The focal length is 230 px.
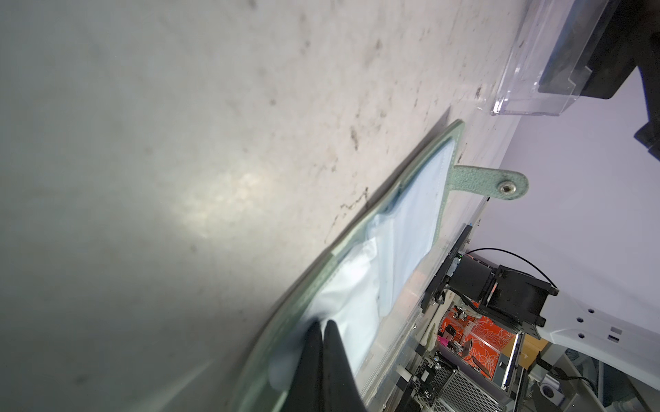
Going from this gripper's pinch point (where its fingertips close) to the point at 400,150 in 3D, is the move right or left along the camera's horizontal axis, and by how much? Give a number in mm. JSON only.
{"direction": "right", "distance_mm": 29}

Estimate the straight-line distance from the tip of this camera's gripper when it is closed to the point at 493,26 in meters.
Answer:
0.160

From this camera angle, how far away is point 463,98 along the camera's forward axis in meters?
0.129

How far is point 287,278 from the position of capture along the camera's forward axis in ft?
0.226

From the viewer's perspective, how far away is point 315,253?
0.247ft

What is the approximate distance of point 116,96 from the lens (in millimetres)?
29

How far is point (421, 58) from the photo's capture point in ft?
0.231

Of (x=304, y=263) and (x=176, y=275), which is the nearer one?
(x=176, y=275)

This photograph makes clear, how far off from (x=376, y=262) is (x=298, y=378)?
0.057m

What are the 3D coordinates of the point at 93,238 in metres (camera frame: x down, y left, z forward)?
(0.005, 0.033, 0.033)

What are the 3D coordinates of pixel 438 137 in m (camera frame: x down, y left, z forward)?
(-0.028, -0.052, 0.105)

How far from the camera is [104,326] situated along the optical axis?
0.037 m

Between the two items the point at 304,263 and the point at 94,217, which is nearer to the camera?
the point at 94,217

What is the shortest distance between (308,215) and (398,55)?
46 mm

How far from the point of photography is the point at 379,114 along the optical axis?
0.066 metres

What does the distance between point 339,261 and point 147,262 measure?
0.190ft

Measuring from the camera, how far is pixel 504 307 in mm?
393

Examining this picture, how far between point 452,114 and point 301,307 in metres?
0.120

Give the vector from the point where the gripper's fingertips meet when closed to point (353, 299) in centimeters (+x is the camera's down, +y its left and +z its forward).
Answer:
(-0.9, -1.4, 0.9)

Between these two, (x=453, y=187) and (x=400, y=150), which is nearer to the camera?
(x=400, y=150)

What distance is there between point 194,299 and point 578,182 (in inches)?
29.44

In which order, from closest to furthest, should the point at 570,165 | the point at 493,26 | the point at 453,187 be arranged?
the point at 493,26 → the point at 453,187 → the point at 570,165

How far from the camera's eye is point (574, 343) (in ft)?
1.054

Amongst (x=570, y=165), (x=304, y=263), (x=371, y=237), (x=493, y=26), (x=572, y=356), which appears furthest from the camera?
(x=570, y=165)

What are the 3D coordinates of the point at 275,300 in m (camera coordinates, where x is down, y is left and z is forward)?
(0.027, 0.014, 0.069)

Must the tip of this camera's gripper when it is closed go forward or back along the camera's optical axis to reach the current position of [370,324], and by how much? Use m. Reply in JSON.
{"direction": "forward", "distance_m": 0.038}

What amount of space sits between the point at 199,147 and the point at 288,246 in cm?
3.4
